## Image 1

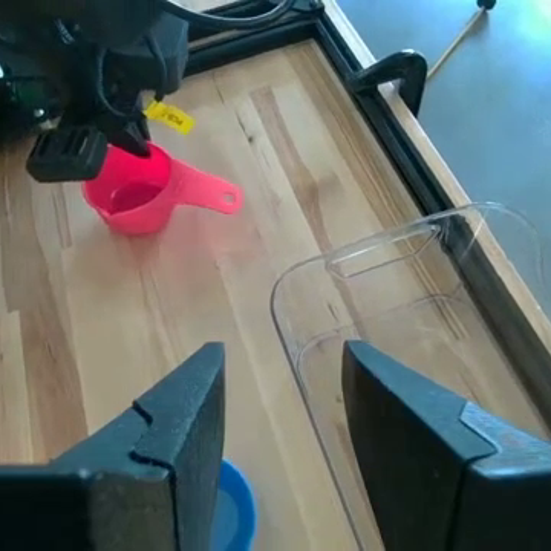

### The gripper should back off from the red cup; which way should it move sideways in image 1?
Right

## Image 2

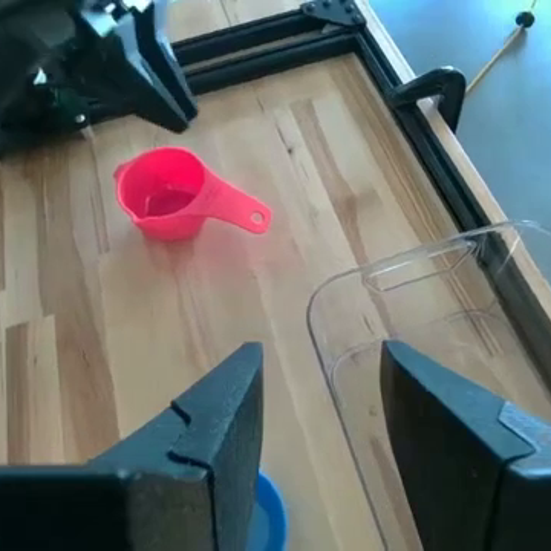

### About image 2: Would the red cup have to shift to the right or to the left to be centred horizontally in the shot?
Right

